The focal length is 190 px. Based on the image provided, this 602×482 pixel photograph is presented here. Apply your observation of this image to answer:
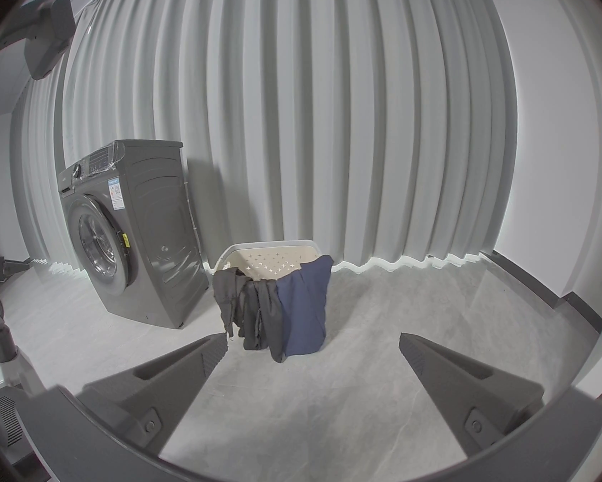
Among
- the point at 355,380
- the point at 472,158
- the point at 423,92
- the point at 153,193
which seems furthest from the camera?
the point at 472,158

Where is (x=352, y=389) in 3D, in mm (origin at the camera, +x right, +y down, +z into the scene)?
(169, 500, 511)

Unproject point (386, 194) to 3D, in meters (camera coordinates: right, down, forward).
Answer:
(0.526, -0.286, 1.063)

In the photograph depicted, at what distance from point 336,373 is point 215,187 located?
1153 mm

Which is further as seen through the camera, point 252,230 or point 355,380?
point 252,230

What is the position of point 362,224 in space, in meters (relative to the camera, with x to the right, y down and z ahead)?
(0.366, -0.099, 1.077)

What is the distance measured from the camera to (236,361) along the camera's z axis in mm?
629

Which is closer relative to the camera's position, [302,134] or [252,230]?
[302,134]

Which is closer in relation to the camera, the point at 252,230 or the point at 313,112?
the point at 313,112

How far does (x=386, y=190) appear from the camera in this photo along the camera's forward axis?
1052mm

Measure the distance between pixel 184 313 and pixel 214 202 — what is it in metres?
0.66

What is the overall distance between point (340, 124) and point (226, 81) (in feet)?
2.17

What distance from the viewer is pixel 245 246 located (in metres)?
0.80

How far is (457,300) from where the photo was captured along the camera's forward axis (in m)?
0.82

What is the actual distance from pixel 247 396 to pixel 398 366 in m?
0.55

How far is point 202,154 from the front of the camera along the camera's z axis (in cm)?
96.5

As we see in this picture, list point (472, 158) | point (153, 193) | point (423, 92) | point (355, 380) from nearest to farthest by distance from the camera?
point (355, 380) → point (153, 193) → point (423, 92) → point (472, 158)

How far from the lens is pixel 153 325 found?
2.432 feet

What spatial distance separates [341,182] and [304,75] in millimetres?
620

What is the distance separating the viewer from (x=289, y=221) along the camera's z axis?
1.11 metres

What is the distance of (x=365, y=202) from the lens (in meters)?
1.02

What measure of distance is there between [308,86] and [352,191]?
639 mm

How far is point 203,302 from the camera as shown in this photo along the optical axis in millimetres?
950
